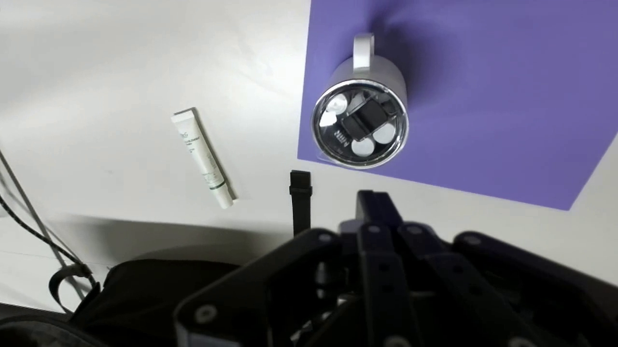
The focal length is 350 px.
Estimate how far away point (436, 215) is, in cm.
45.8
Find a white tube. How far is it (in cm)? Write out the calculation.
Location: (183, 119)
Edges: (180, 112), (228, 207)
Span in pixels = √((228 − 180)² + (207 − 112)²) = 106 px
Real span ≈ 14.3 cm
Distance = focal length × real span ÷ span in pixels = 350 × 14.3 ÷ 106 = 47.2 cm
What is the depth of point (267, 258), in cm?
10.8
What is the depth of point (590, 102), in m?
0.35
